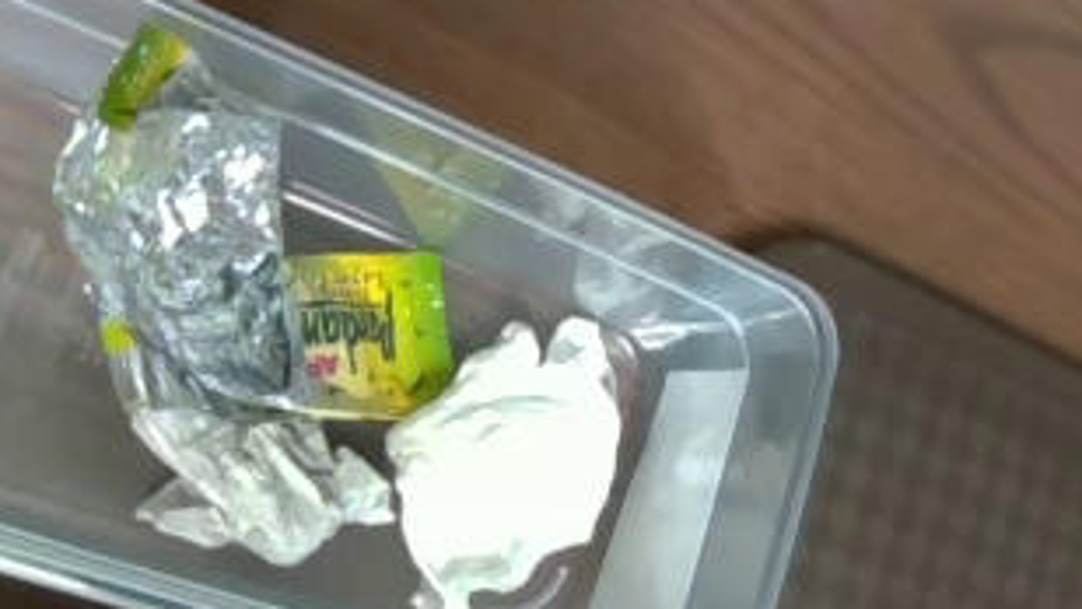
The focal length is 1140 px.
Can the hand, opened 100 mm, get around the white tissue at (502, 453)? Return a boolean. True
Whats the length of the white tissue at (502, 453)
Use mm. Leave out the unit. 90
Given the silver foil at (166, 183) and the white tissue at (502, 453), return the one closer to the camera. silver foil
